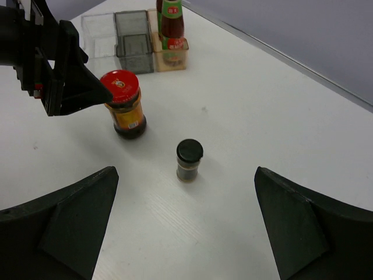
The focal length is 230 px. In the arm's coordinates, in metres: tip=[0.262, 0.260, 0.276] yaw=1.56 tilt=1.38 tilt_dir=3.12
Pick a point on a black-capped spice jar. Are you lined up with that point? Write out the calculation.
Black-capped spice jar: pixel (189, 159)
Spot straight below the gripper: (180, 232)
Offset right in the picture ≈ 0.011 m
Offset up in the picture ≈ 0.087 m
Picture right, in the arm's axes = (cos(yaw), sin(yaw)) = (cos(1.56), sin(1.56)) = (0.011, 1.000)
Picture up, in the arm's axes = (-sin(yaw), cos(yaw)) = (-1.000, 0.011)
Move = offset right * picture right + offset up * picture up = 0.011 * (0.011, 1.000) + 0.087 * (-1.000, 0.011) = (-0.087, 0.012) m
New position = tip + move = (0.262, 0.260) + (-0.087, 0.012) = (0.175, 0.272) m
Distance to move = sqrt((-0.087)^2 + 0.012^2) = 0.088 m
Lined up (within 0.02 m)? 0.088 >= 0.02, so no
